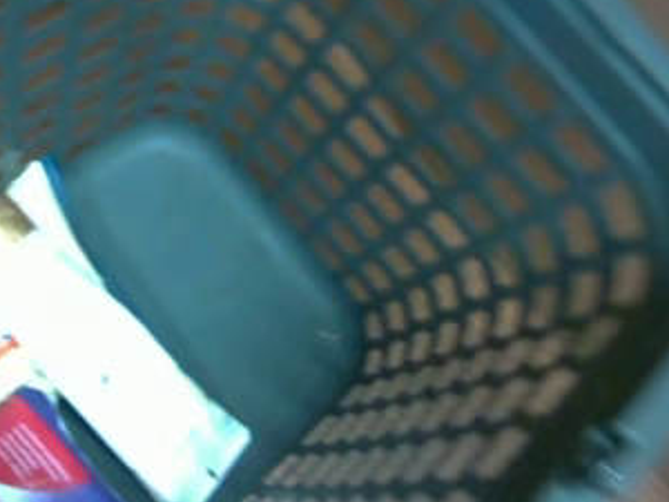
<question>which of point column 210, row 367 and point column 576, row 282 does the camera see from farther away
A) point column 210, row 367 B) point column 576, row 282</question>
<answer>A) point column 210, row 367</answer>
<question>which of point column 549, row 378 and point column 14, row 369 does the camera see from farther away
A) point column 14, row 369 B) point column 549, row 378</question>
<answer>A) point column 14, row 369</answer>
<question>which of point column 288, row 313 and point column 545, row 353 does the camera see from farther away
A) point column 545, row 353 B) point column 288, row 313</question>
<answer>B) point column 288, row 313</answer>
<question>camera to point column 90, row 3 distance pls
A) 27.1 inches B) 125.3 inches C) 58.2 inches D) 12.6 inches</question>
<answer>D) 12.6 inches</answer>
